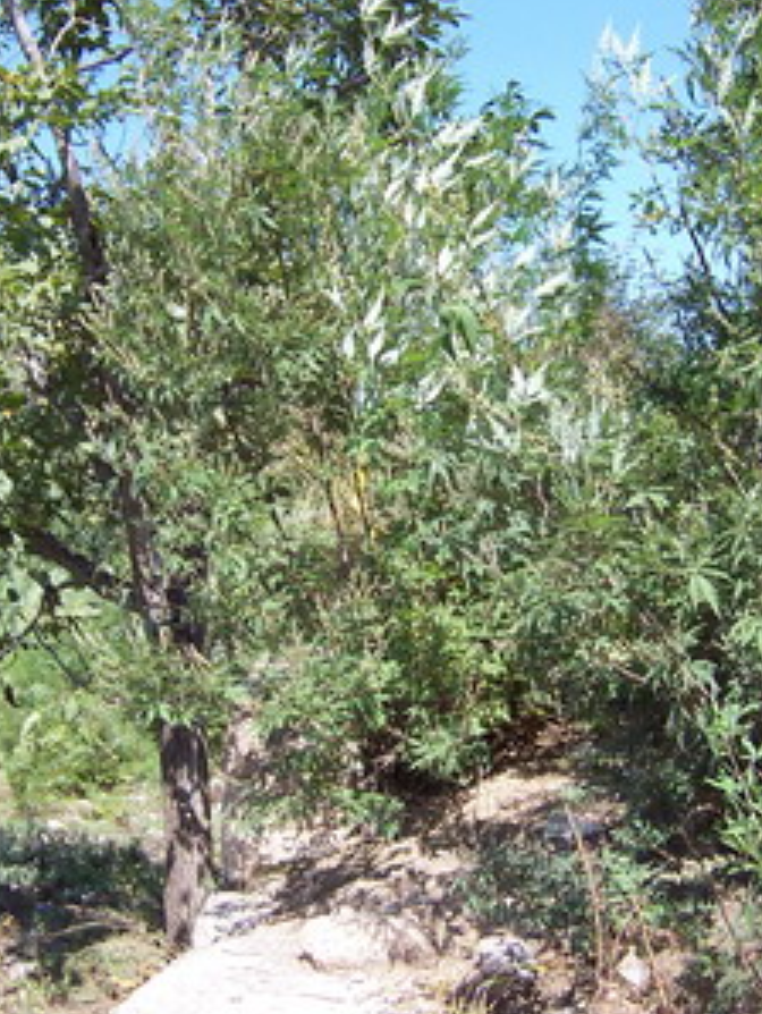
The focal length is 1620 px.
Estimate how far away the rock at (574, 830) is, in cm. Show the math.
Edges: (540, 827), (607, 836)
Actual span ≈ 27.8 cm
Apparent span = √((607 - 540)² + (836 - 827)²) = 68 px
Depth = focal length · actual span / apparent span = 1620 · 27.8 / 68 = 662.3 cm
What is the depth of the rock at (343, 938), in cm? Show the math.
Edges: (298, 950), (385, 941)
Actual span ≈ 28.5 cm
Apparent span = √((385 - 298)² + (950 - 941)²) = 87 px
Depth = focal length · actual span / apparent span = 1620 · 28.5 / 87 = 530.7 cm
